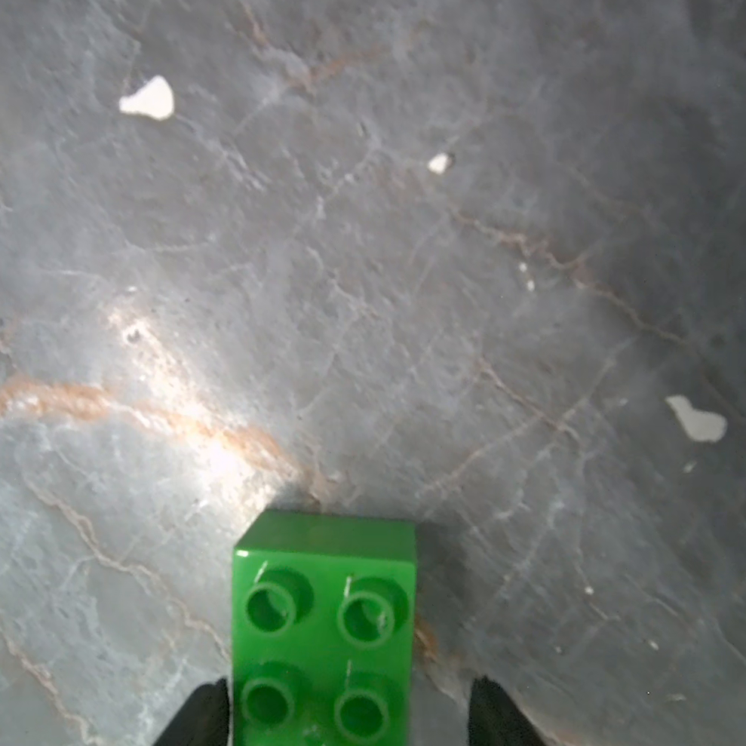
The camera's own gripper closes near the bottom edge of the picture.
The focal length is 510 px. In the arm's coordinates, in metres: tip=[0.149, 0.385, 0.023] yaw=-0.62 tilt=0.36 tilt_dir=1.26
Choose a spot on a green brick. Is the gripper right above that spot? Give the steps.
Green brick: at (320, 572)
Where the gripper would land: (353, 709)
Offset right in the image ~ -0.006 m
Offset up in the image ~ 0.027 m
Image right, in the arm's axes = (cos(yaw), sin(yaw)) = (cos(-0.62), sin(-0.62)) = (0.814, -0.581)
Image up, in the arm's axes = (-sin(yaw), cos(yaw)) = (0.581, 0.814)
Move = offset right * image right + offset up * image up = -0.006 * (0.814, -0.581) + 0.027 * (0.581, 0.814) = (0.011, 0.025) m
Target = tip + move = (0.149, 0.385) + (0.011, 0.025) = (0.160, 0.410) m
Distance to move = sqrt(0.011**2 + 0.025**2) = 0.027 m
Lined up (within 0.02 m)? 0.027 >= 0.02, so no
